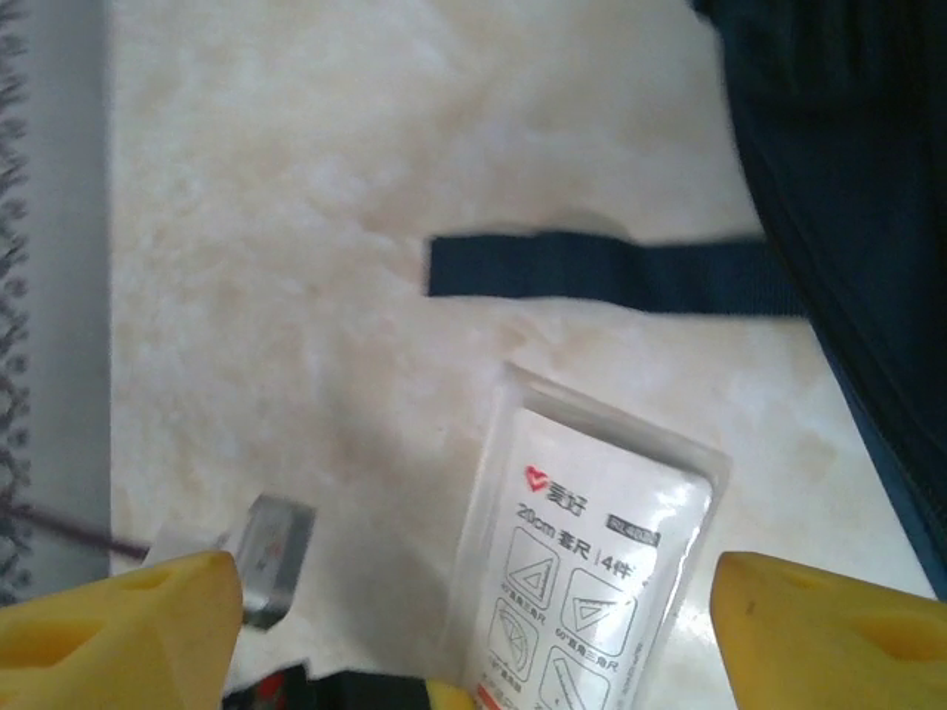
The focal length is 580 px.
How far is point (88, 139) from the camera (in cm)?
45.5
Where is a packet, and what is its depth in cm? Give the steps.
Pixel: (594, 503)
Opposite edges: (465, 523), (670, 609)
Apparent size = sqrt((670 - 465)**2 + (609 - 523)**2) = 222 px
Physical size ~ 8.6 cm
Distance from the camera = focal length * physical size / apparent size = 580 * 8.6 / 222 = 22.5 cm
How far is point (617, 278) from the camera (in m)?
0.197
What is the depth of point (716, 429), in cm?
18.2
